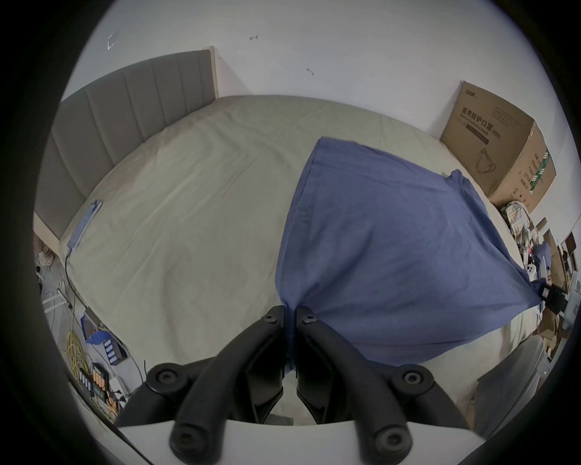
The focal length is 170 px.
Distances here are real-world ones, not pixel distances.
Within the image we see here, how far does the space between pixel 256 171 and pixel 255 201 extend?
0.083 m

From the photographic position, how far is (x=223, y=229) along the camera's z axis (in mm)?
227

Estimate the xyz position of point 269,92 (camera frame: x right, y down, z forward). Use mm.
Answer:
(-130, -854, 807)

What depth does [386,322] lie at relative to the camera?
158mm

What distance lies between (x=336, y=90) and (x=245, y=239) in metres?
1.024

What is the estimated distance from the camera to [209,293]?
0.175 m

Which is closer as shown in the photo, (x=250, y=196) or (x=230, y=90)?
(x=250, y=196)

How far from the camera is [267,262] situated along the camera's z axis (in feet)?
0.669

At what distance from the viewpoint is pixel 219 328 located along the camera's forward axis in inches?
6.05

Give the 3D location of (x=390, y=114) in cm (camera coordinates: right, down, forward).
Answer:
(60.4, -72.1, 76.0)

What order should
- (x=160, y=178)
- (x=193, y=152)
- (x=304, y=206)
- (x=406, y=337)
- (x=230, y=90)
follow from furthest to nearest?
1. (x=230, y=90)
2. (x=193, y=152)
3. (x=160, y=178)
4. (x=304, y=206)
5. (x=406, y=337)

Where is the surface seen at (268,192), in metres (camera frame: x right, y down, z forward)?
(-0.037, -0.067, 0.275)

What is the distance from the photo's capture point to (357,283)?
0.604 ft

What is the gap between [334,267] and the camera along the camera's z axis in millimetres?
192

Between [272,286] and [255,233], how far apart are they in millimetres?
77

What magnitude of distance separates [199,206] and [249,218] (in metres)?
0.091

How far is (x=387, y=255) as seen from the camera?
0.678 feet

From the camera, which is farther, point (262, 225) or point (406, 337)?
point (262, 225)

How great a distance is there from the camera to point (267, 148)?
361 mm

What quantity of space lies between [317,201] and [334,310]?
15.7 cm

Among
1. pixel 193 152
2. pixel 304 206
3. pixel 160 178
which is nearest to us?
pixel 304 206

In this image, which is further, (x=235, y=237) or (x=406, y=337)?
(x=235, y=237)

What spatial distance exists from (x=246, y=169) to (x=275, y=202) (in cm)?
10.7
